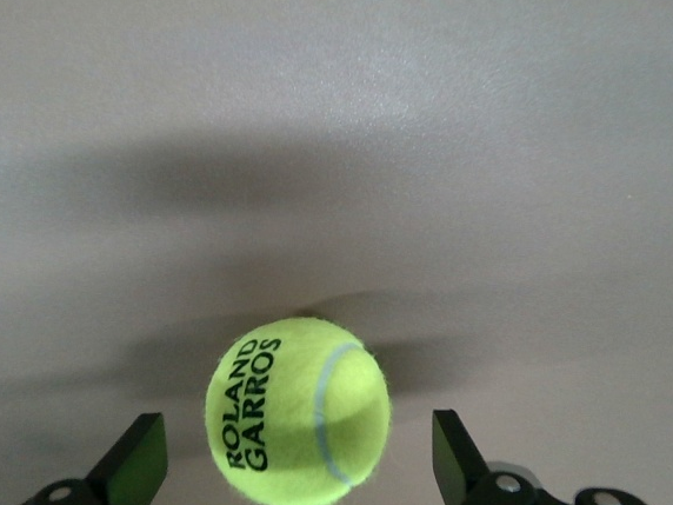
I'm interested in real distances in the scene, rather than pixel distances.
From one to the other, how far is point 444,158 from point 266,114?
0.235ft

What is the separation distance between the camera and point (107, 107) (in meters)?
0.171

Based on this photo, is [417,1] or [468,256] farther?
[468,256]

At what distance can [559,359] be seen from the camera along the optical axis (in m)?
0.205

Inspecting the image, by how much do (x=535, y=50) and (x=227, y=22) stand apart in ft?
0.383

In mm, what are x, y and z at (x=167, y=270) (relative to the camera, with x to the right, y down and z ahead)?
(-70, 7, 186)

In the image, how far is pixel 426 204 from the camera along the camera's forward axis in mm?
186

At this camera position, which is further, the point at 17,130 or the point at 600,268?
the point at 600,268

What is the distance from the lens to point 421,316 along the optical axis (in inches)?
7.75

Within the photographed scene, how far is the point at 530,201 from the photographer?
0.188 metres

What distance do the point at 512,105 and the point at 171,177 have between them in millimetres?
137

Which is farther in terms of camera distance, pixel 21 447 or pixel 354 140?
pixel 21 447

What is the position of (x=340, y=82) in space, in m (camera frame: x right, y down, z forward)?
(0.002, -0.064, 0.174)

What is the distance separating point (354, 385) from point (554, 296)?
0.343 ft

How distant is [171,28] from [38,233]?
96mm

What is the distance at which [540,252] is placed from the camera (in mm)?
194

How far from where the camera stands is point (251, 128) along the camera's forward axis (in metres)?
0.176

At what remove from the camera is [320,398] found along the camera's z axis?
0.143 metres

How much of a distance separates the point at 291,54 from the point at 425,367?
0.463 ft

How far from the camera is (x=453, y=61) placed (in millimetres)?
174

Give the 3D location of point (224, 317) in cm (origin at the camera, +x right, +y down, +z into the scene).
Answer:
(-4.8, 2.8, 19.2)
